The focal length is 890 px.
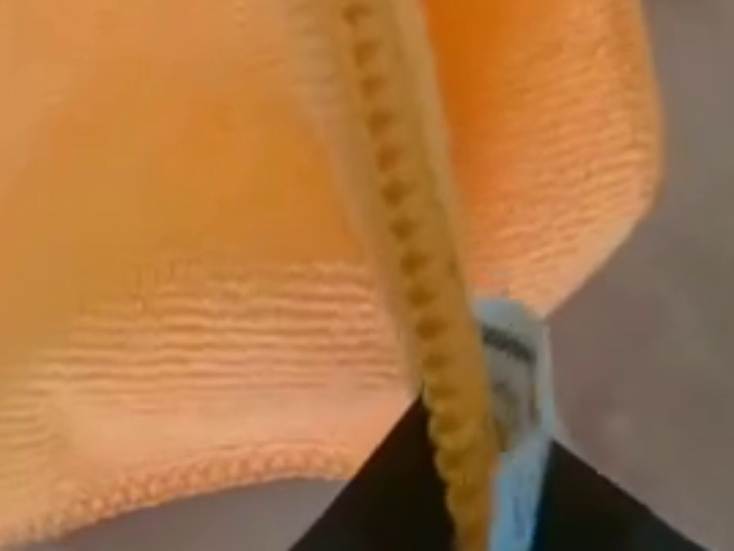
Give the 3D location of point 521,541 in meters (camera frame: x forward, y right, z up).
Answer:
(0.077, 0.014, -0.023)

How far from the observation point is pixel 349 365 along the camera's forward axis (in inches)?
5.55

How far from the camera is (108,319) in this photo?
0.146 metres

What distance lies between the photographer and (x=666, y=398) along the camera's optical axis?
0.152 meters

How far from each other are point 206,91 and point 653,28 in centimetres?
7.6

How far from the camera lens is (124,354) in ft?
0.478

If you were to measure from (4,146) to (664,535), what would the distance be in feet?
0.406

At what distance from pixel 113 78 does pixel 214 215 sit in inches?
1.15

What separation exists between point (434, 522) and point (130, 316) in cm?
8.4

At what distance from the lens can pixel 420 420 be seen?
0.325 ft

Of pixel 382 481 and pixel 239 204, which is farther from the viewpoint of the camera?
pixel 239 204

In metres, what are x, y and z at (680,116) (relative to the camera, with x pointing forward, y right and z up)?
(0.152, 0.054, 0.027)

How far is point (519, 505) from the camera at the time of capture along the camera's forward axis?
0.262 ft

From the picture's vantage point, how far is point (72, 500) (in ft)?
0.494

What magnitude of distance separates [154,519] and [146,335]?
0.034 meters

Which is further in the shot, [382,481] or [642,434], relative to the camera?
[642,434]

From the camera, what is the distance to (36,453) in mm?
149

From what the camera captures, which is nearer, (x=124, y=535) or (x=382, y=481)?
(x=382, y=481)

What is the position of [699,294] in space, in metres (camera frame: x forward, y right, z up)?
(0.152, 0.057, -0.003)

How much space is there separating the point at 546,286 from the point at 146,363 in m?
0.066

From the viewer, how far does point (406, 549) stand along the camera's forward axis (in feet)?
0.227
